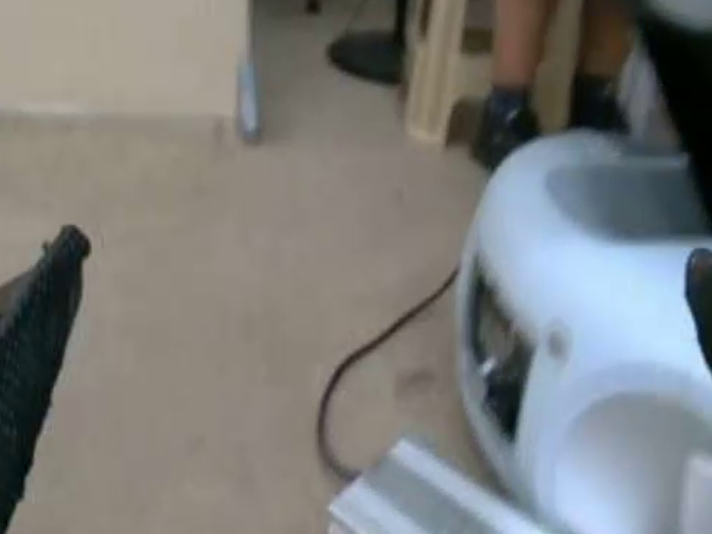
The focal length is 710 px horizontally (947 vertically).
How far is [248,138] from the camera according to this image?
4.787 ft

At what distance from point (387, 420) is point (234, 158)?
2.288 feet

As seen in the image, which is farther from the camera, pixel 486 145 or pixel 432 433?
pixel 486 145

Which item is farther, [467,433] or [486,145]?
[486,145]

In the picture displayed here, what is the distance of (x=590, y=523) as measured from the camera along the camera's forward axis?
59.4 cm

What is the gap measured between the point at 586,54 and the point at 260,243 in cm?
86.8

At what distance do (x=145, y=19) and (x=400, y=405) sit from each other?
0.938 metres

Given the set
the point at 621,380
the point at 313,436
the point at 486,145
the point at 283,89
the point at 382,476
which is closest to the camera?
the point at 621,380

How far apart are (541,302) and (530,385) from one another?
2.26 inches

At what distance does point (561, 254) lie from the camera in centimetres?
63.2

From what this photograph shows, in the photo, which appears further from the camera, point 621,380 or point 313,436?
point 313,436

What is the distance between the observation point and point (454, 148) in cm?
156.1

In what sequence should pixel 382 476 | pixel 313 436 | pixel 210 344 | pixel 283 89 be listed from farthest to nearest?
pixel 283 89 → pixel 210 344 → pixel 313 436 → pixel 382 476

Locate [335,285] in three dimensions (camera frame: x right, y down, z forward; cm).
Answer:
(-3.0, 2.0, 105.3)

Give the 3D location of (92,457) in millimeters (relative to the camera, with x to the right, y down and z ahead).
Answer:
(-268, 146, 713)

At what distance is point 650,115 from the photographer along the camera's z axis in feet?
5.707

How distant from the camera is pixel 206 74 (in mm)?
1520

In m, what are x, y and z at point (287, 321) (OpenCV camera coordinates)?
(-0.092, 0.055, 0.961)

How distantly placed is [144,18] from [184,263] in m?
0.588

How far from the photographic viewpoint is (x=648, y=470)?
0.552 metres

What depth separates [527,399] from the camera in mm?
641

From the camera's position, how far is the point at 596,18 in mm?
1565

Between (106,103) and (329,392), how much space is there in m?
0.900
